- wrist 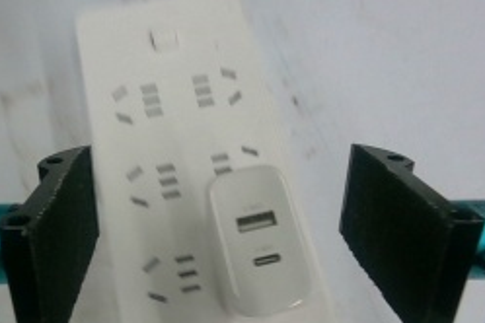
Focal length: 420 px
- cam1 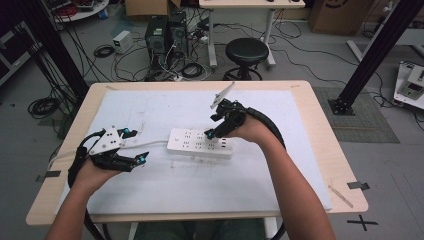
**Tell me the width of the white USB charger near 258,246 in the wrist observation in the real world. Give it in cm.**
~3.5 cm

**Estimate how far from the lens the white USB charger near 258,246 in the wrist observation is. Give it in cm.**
~17.6 cm

